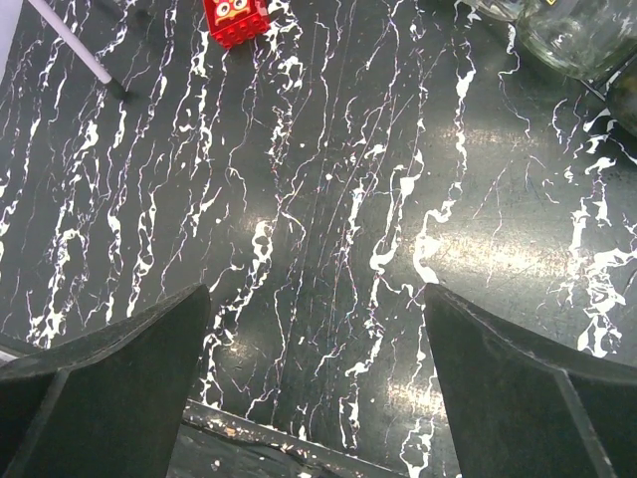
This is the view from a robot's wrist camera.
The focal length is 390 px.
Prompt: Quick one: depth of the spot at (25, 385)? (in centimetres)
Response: Approximately 6 centimetres.

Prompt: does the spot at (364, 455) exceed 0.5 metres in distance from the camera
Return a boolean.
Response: False

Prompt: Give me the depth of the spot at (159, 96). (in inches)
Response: The spot at (159, 96) sits about 20 inches away.

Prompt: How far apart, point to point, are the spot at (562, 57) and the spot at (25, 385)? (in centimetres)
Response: Somewhere around 37 centimetres.

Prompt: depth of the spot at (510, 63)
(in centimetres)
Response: It's roughly 35 centimetres from the lens.

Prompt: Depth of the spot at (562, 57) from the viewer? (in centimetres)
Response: I'd say 30 centimetres.

